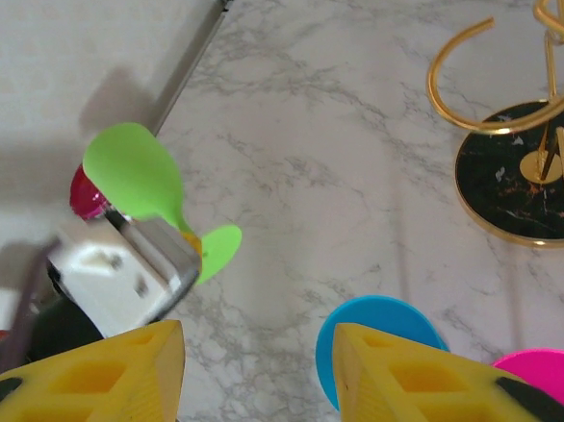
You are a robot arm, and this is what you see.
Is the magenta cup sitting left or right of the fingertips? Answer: right
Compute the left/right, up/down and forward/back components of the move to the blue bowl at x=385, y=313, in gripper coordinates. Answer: right 85 mm, down 107 mm, forward 129 mm
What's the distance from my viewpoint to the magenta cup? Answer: 214 mm
